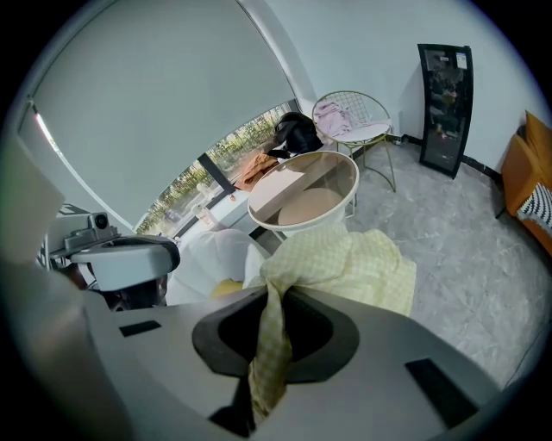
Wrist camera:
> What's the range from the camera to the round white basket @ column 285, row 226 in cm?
50.0
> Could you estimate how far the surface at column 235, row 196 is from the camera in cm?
102.9
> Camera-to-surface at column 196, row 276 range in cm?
76.9
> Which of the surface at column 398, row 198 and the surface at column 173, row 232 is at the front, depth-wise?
surface at column 398, row 198
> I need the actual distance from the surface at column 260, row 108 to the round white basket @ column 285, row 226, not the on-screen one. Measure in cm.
94.0
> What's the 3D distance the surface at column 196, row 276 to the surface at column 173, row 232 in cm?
65.3
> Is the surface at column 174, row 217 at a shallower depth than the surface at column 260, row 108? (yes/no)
No
